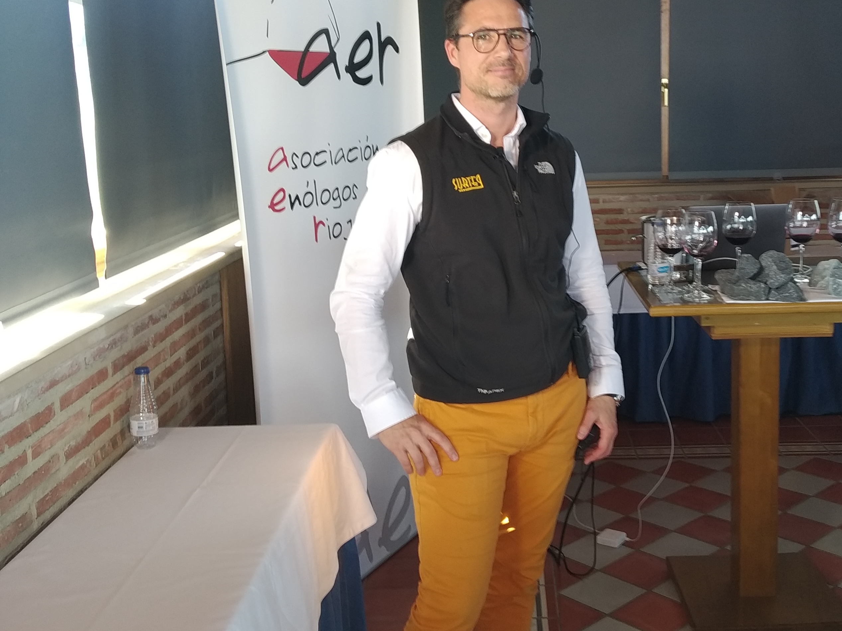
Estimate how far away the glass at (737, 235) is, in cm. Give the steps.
Edge pixels: (739, 204), (738, 271)
Actual size ≈ 19.1 cm
Size in the image = √((739 − 738)² + (271 − 204)²) = 67 px
Focal length ≈ 1000 px
Distance = focal length × actual size / size in the image = 1000 × 19.1 / 67 = 285.1 cm
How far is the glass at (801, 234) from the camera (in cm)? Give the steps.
Edge pixels: (806, 197), (796, 283)
Actual size ≈ 24.9 cm
Size in the image = √((806 − 796)² + (283 − 197)²) = 87 px
Distance = focal length × actual size / size in the image = 1000 × 24.9 / 87 = 286.2 cm
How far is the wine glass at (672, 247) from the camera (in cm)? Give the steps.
Edge pixels: (673, 209), (671, 279)
Actual size ≈ 19.4 cm
Size in the image = √((673 − 671)² + (279 − 209)²) = 70 px
Distance = focal length × actual size / size in the image = 1000 × 19.4 / 70 = 277.1 cm
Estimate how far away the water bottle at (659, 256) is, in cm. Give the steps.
Edge pixels: (659, 218), (659, 285)
Actual size ≈ 19.3 cm
Size in the image = 285 − 218 = 67 px
Distance = focal length × actual size / size in the image = 1000 × 19.3 / 67 = 288.1 cm
